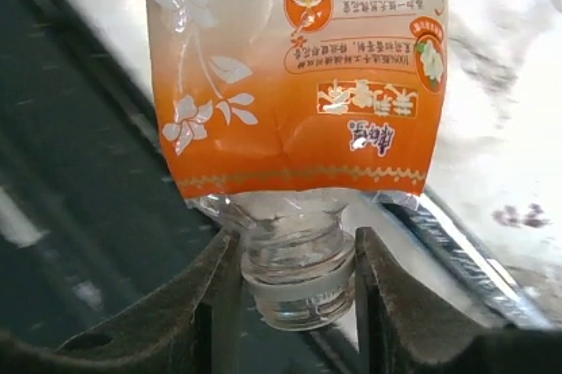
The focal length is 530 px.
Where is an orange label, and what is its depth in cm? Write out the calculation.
Pixel: (297, 22)
Endpoints: (150, 22), (443, 15)
Size in the image = √((443 - 150)² + (22 - 15)²) = 293 px
True size ≈ 6.7 cm
Depth = focal length · true size / size in the image = 530 · 6.7 / 293 = 12.1 cm
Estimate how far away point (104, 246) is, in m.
0.223
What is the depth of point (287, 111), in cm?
11.6
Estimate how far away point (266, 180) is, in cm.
11.9
